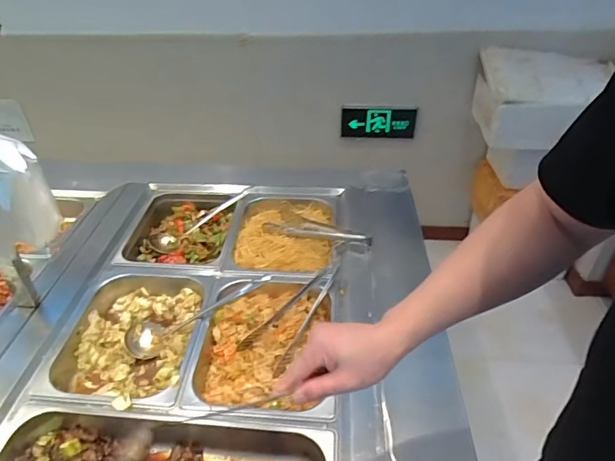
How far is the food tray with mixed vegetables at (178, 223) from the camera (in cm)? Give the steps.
Opposite edges: (123, 260), (249, 193)
Physical size ≈ 33.8 cm
Apparent size = √((249 - 123)² + (260 - 193)²) = 143 px
Focal length ≈ 450 px
Depth = focal length × physical size / apparent size = 450 × 33.8 / 143 = 106.4 cm
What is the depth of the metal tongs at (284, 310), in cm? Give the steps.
Opposite edges: (239, 351), (348, 242)
Physical size ≈ 29.9 cm
Apparent size = √((348 - 239)² + (351 - 242)²) = 154 px
Depth = focal length × physical size / apparent size = 450 × 29.9 / 154 = 87.4 cm
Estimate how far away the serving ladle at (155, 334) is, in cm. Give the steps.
Opposite edges: (126, 332), (269, 280)
Physical size ≈ 28.1 cm
Apparent size = √((269 - 126)² + (332 - 280)²) = 152 px
Depth = focal length × physical size / apparent size = 450 × 28.1 / 152 = 83.2 cm
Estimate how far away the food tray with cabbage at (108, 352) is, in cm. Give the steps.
Opposite edges: (50, 383), (201, 285)
Physical size ≈ 33.2 cm
Apparent size = √((201 - 50)² + (383 - 285)²) = 180 px
Depth = focal length × physical size / apparent size = 450 × 33.2 / 180 = 83.0 cm
